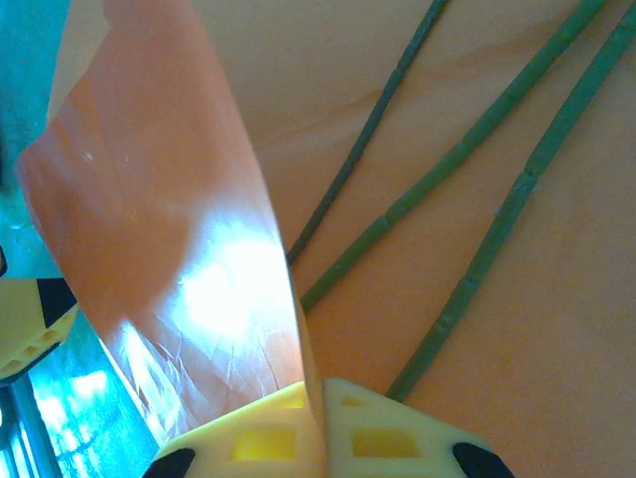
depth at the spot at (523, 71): 4.9 in
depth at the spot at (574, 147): 4.6 in
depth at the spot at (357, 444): 2.8 in
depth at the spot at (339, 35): 6.6 in
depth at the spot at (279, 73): 7.3 in
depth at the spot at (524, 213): 4.9 in
